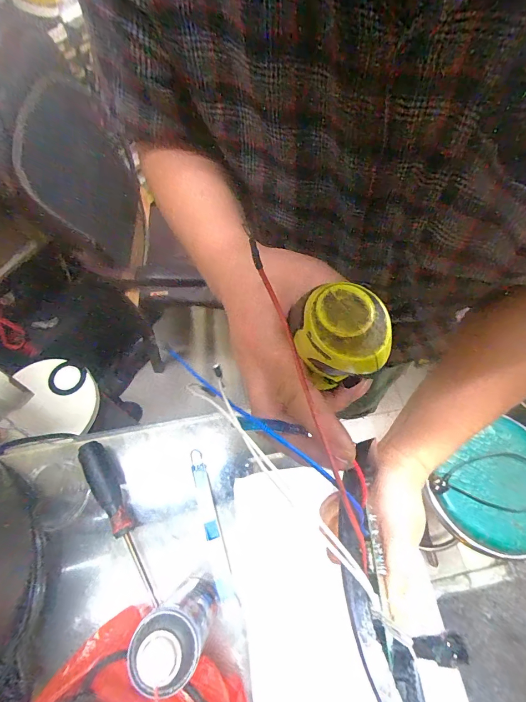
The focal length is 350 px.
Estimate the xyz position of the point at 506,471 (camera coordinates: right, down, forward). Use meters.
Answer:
(0.567, 0.280, 0.810)

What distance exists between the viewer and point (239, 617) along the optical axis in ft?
1.23

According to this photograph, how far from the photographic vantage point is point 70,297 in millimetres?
1266

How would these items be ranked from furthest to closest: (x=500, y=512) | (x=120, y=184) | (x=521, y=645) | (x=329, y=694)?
(x=521, y=645) > (x=120, y=184) > (x=500, y=512) > (x=329, y=694)

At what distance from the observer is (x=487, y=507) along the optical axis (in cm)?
78.6

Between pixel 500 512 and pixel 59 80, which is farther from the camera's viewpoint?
pixel 59 80

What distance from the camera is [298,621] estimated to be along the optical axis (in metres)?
0.38

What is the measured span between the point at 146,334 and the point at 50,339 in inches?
17.67

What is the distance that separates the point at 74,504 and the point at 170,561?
133mm

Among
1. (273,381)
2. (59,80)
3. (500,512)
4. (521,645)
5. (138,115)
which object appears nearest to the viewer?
(273,381)

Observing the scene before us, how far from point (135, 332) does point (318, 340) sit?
1569 mm

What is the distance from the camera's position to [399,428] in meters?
0.36

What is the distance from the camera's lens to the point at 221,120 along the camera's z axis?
0.29 metres

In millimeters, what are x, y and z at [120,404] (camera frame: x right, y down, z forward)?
(-622, 231, 1514)

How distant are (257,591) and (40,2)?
4.364ft

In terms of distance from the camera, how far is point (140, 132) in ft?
1.06

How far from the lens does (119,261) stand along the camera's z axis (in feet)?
4.06

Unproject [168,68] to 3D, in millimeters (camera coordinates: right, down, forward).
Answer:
(-73, -219, 270)

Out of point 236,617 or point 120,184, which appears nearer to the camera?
point 236,617

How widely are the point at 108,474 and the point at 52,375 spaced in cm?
71.8

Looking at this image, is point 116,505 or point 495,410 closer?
point 495,410

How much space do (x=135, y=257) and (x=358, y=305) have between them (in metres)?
1.09

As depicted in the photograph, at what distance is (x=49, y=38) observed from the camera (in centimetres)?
87.6
